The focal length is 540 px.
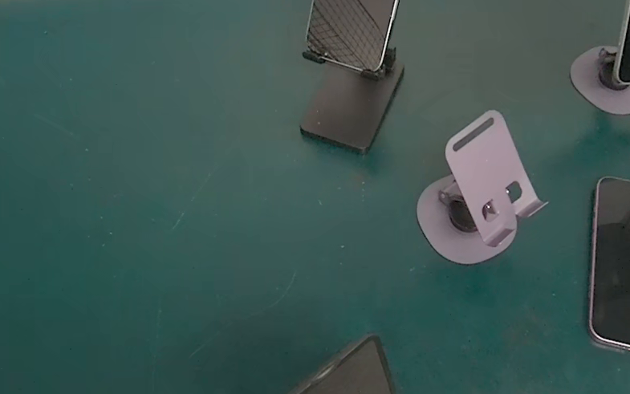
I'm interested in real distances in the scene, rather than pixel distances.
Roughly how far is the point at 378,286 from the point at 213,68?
0.924 ft

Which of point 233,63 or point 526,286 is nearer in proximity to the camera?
point 526,286

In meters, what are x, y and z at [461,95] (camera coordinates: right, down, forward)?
(0.149, -0.093, 0.535)

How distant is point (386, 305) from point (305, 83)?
0.238 m

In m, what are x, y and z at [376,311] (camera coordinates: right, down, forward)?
(0.051, 0.086, 0.422)

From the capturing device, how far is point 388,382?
1.019 ft

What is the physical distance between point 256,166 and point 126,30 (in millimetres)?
226

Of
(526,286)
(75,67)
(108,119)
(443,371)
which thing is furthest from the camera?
(75,67)

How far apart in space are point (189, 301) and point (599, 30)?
0.495m

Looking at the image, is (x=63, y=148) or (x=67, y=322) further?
(x=63, y=148)

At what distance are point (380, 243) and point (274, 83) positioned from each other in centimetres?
20.1

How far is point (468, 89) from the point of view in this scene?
53.7 centimetres

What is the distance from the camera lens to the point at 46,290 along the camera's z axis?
18.06 inches

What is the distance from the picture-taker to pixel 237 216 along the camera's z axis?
481 mm

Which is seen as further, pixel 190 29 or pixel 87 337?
pixel 190 29

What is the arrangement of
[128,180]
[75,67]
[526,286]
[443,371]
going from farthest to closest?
[75,67] → [128,180] → [526,286] → [443,371]

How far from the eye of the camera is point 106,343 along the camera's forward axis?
0.430m

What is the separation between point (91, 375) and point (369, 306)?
213 millimetres

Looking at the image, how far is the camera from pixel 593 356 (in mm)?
385

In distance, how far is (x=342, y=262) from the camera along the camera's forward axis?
17.63 inches

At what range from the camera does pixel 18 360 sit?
0.430 m

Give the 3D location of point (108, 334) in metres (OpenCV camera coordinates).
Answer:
(-0.156, 0.101, 0.434)

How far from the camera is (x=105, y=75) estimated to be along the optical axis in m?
0.584
